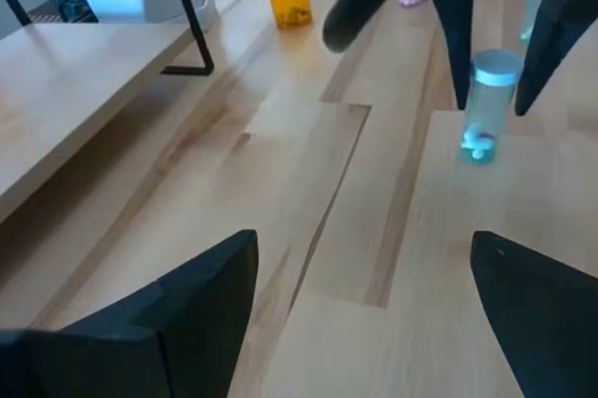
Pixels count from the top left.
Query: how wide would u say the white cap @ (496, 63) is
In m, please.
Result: 0.023 m
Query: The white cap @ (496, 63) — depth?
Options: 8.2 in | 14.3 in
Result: 8.2 in
